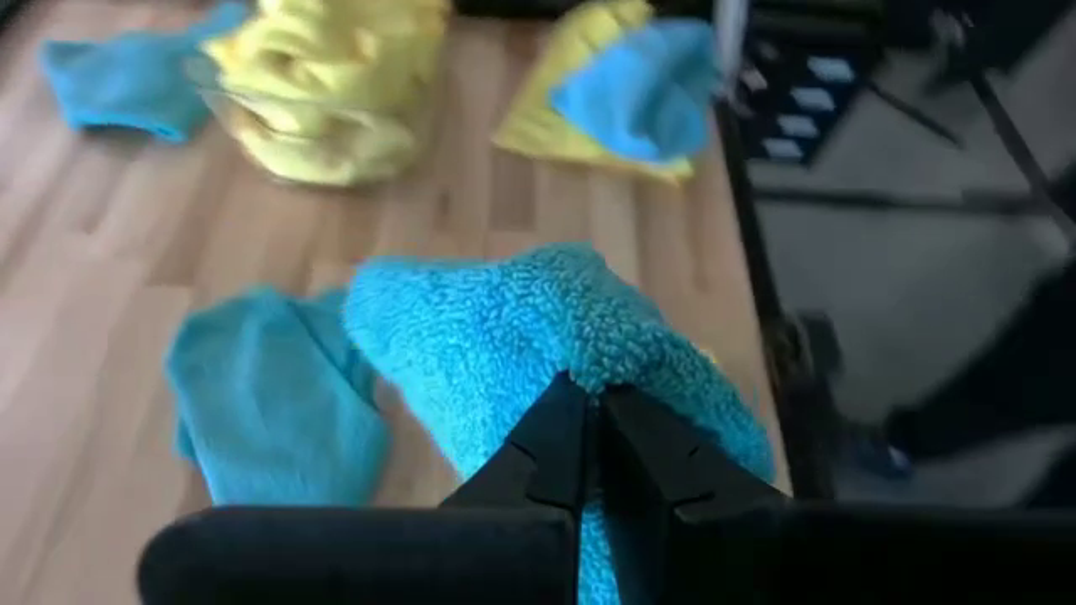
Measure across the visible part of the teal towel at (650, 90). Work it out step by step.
Physical size ≈ 15.6 cm
Edge pixels: (552, 90), (712, 90)
Size in the image = 712 - 552 = 160 px
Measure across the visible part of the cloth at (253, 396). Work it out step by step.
Physical size ≈ 12.4 cm
Edge pixels: (177, 396), (372, 396)
Size in the image = 372 - 177 = 195 px
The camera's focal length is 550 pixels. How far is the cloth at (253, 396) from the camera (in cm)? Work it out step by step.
Distance = focal length · physical size / size in the image = 550 · 12.4 / 195 = 35.0 cm
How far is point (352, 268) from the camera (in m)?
0.442
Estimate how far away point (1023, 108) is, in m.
2.075
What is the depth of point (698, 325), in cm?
44.1
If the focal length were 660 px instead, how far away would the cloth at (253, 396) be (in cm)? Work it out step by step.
Distance = focal length · physical size / size in the image = 660 · 12.4 / 195 = 42.0 cm
